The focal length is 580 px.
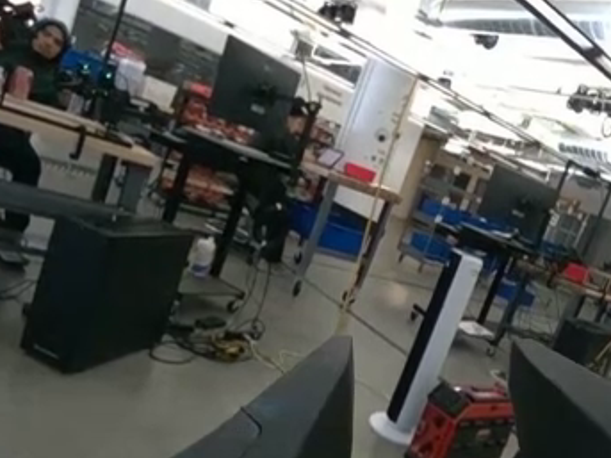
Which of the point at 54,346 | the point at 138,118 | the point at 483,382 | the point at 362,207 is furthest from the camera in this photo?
the point at 362,207

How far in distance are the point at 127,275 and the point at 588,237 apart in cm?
385.0

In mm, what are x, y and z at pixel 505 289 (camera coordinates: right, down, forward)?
(1324, 400, 3683)

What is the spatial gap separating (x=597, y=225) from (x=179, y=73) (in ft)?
11.807

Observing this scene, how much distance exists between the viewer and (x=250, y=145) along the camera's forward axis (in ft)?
9.946

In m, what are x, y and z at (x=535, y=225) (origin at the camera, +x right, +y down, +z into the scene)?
(1.432, -0.025, 3.454)

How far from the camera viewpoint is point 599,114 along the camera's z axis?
4.556 meters

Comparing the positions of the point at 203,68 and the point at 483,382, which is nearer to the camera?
the point at 483,382

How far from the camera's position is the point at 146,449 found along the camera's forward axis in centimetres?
171.3

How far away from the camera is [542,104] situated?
4737mm

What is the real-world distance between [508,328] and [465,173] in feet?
5.530

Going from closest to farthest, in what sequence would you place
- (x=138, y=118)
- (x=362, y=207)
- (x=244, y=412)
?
(x=244, y=412) → (x=138, y=118) → (x=362, y=207)

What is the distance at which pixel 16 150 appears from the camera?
258.5 centimetres

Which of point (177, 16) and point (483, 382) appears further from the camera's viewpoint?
point (177, 16)

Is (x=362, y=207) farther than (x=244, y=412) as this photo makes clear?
Yes

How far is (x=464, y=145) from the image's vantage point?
492.4 centimetres

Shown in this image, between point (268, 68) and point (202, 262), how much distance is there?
1066mm

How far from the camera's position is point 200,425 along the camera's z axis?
6.339ft

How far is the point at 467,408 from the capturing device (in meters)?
1.916

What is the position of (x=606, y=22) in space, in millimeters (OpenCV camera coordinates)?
(1852, -1277, 3400)

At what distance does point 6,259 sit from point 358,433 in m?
1.852

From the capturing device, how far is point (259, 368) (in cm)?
249.0

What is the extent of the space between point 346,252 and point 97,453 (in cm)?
305.3
